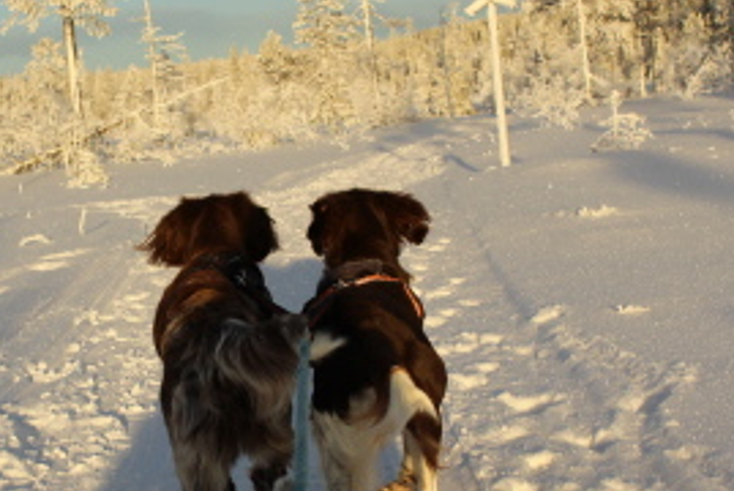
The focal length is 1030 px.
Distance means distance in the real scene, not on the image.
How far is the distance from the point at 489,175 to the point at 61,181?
10.8 m

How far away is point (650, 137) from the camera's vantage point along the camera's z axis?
65.8 feet

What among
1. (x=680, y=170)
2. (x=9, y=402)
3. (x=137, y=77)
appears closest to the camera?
(x=9, y=402)

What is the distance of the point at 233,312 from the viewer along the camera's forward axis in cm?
413

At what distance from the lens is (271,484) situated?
14.3 feet

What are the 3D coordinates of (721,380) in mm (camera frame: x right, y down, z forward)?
(1845, 723, 5761)

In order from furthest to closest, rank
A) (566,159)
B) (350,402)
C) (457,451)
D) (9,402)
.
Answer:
(566,159), (9,402), (457,451), (350,402)

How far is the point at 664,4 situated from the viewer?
156 ft

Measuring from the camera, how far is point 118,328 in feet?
29.6

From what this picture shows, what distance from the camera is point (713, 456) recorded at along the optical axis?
474 cm

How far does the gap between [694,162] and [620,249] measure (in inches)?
237

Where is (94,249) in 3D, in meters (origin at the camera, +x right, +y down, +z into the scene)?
(-3.60, 0.05, 13.25)

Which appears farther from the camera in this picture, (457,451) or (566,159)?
(566,159)

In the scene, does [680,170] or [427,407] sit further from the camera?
[680,170]

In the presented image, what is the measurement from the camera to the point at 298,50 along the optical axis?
56.8 m

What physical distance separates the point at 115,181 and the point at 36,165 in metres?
5.00

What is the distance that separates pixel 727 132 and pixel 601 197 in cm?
685

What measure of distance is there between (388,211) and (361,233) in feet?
0.72

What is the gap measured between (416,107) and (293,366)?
44.9 metres

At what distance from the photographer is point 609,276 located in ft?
29.2

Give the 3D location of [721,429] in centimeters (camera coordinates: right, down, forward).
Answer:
(162, 86, 505)

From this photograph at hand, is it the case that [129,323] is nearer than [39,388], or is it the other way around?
[39,388]

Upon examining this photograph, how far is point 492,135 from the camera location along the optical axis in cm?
2707
